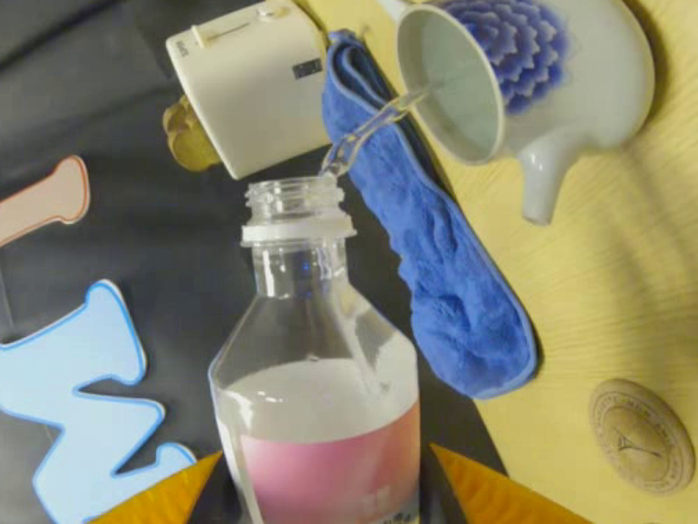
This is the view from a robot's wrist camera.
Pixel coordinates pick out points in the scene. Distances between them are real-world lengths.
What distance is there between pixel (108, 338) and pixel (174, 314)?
9.3 cm
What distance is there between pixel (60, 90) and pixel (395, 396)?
62.5 cm
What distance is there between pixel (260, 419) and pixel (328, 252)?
4.9 cm
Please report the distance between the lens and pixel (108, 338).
47.0 cm
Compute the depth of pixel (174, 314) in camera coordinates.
48.9 cm
